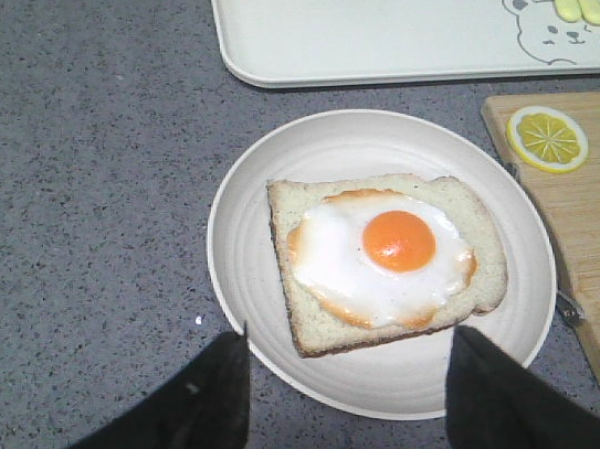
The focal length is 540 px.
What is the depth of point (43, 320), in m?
0.28
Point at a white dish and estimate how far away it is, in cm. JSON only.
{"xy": [295, 41], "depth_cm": 41.4}
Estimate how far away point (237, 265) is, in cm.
29.9
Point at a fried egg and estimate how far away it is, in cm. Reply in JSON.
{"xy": [379, 255], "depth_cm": 29.8}
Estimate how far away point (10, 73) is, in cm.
35.4
